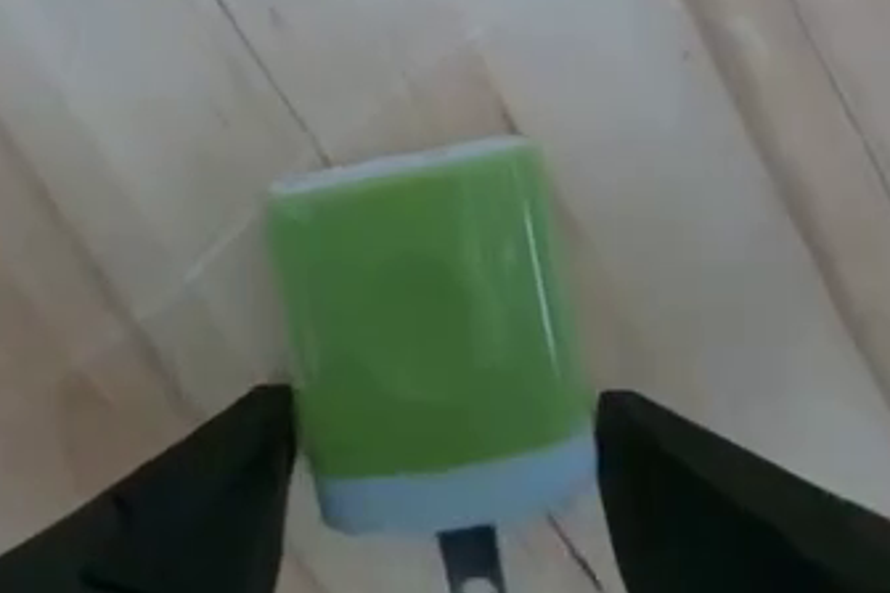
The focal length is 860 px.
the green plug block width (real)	3 cm
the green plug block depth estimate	9 cm
